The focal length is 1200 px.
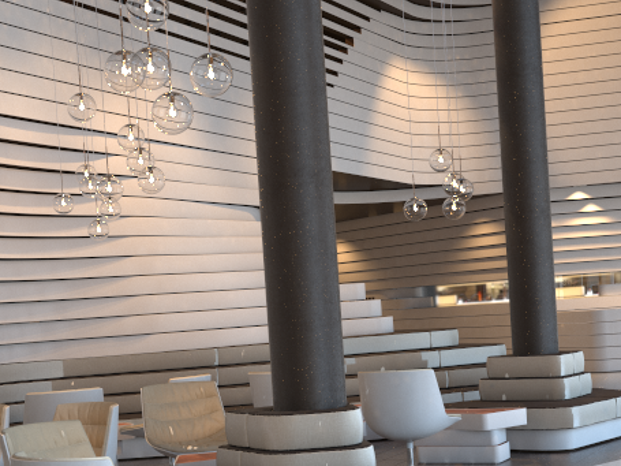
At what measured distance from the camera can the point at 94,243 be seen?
10710 mm

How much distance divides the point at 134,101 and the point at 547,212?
12.6 ft

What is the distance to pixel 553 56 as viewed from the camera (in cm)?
1791

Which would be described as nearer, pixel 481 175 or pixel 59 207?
pixel 59 207

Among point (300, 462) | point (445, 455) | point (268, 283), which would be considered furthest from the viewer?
point (445, 455)

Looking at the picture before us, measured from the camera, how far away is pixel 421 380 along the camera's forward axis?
26.4ft

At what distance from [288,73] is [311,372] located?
1.47 m

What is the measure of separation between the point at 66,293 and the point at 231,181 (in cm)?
267

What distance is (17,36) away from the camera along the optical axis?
9639 mm

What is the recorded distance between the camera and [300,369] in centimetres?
593

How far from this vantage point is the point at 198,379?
9095 millimetres

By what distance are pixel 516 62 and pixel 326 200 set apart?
4.47 meters

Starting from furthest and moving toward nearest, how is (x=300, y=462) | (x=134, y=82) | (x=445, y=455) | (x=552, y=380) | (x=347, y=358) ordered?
(x=347, y=358)
(x=552, y=380)
(x=445, y=455)
(x=300, y=462)
(x=134, y=82)

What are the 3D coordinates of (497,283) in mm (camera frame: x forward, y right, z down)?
(19523, 2979, 828)

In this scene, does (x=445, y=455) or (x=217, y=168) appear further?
(x=217, y=168)

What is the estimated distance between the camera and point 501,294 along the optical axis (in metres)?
19.5

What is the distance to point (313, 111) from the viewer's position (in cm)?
605

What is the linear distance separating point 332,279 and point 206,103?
6586 millimetres

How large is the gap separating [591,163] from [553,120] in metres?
0.82

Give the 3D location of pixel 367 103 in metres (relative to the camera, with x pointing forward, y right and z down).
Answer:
(16.27, 0.74, -1.69)

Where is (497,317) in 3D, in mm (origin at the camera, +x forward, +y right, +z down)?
(19105, 2926, 1345)

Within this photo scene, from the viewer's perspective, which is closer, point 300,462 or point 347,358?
point 300,462

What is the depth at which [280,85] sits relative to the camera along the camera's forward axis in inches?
237
